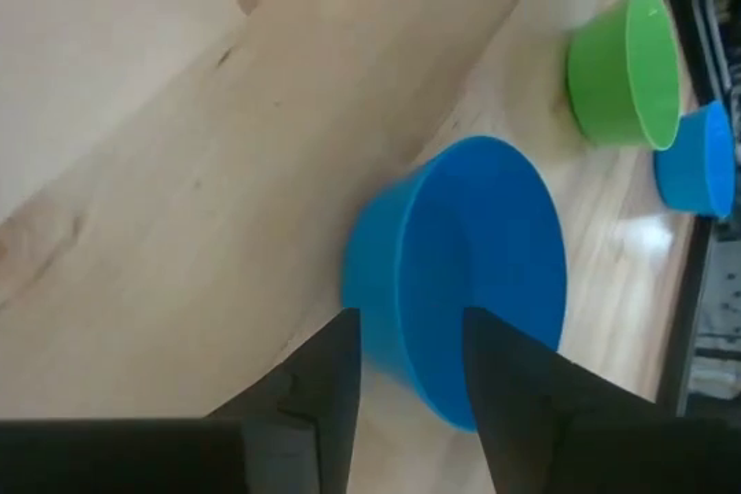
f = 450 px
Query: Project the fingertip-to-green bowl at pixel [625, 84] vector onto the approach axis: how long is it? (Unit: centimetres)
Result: 21.6
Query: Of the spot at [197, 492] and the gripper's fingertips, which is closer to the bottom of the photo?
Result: the spot at [197, 492]
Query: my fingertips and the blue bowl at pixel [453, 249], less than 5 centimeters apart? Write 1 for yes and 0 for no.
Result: 0
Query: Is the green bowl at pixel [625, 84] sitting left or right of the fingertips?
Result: right
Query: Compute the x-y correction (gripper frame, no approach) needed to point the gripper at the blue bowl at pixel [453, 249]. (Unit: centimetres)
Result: 3.1 to the right and 2.5 down
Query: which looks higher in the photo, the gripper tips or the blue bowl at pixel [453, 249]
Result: the blue bowl at pixel [453, 249]
